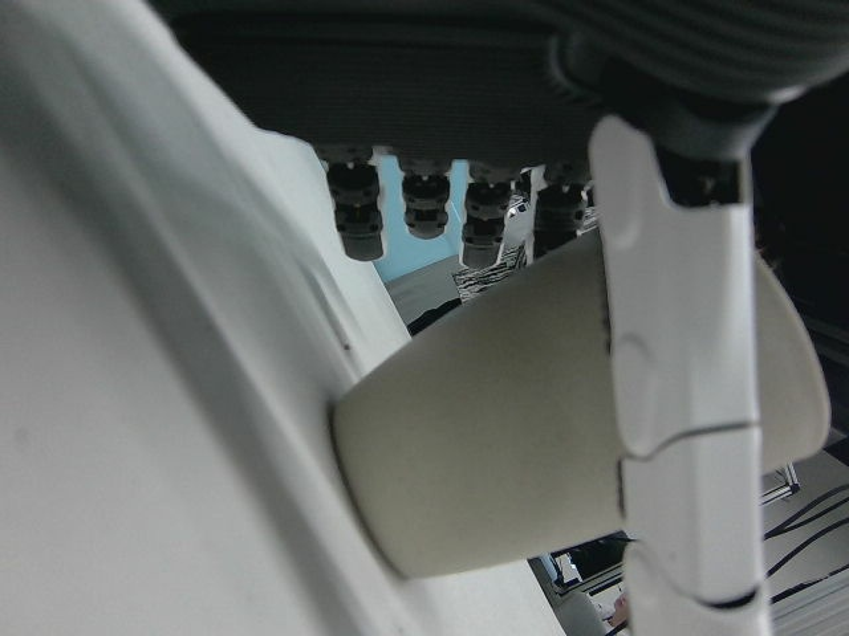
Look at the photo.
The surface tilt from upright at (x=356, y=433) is 25 degrees.
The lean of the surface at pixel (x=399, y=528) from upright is 24 degrees.
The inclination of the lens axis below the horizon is 2 degrees.
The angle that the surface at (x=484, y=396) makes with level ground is 79 degrees.
